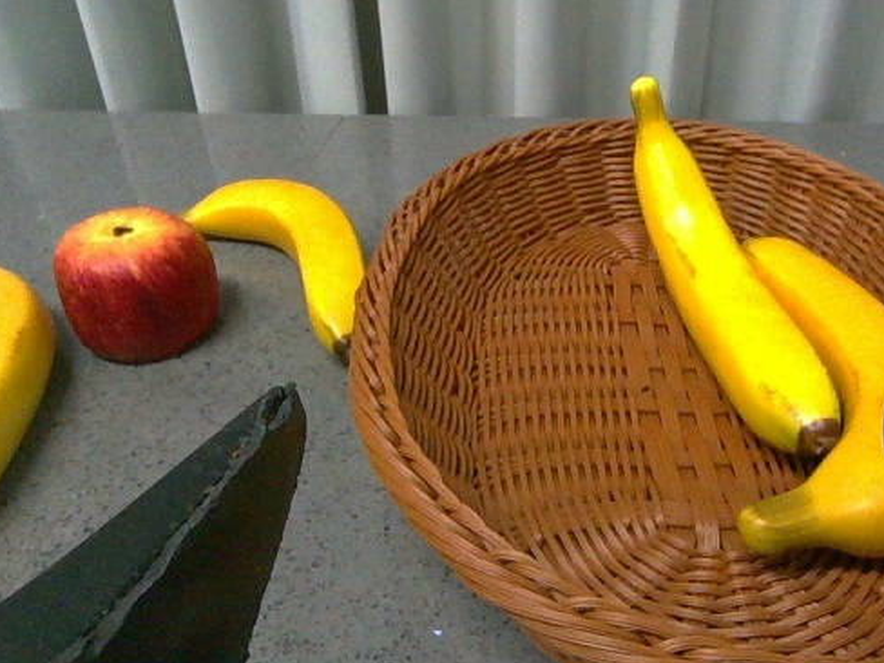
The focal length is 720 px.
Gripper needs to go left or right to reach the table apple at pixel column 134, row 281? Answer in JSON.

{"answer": "left"}

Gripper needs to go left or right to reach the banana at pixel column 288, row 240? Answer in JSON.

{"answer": "left"}

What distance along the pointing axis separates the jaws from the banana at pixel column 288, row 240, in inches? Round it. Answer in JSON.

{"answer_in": 11}

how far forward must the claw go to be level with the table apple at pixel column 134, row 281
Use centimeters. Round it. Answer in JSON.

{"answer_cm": 19}

